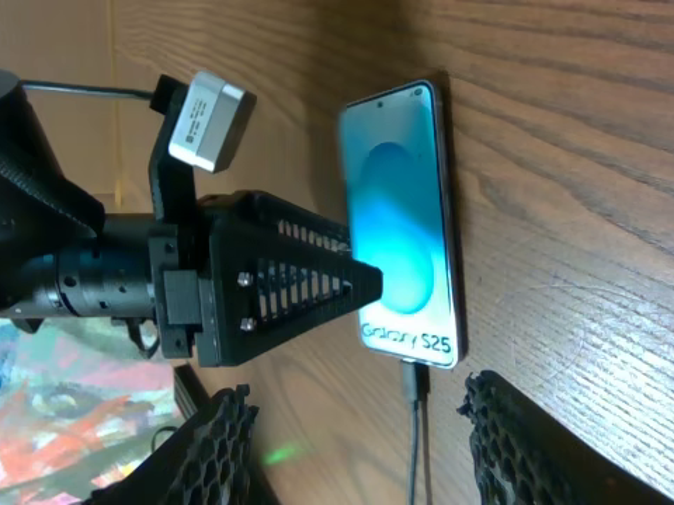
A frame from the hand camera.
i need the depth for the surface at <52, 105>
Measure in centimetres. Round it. Approx. 75 centimetres.
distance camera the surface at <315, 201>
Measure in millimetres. Approx. 325 millimetres.
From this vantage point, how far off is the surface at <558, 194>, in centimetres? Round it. Approx. 18 centimetres.
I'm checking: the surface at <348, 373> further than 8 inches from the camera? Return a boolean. True
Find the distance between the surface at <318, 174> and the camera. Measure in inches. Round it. Approx. 12 inches.
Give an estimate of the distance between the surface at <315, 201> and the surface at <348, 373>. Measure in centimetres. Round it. Approx. 12 centimetres.
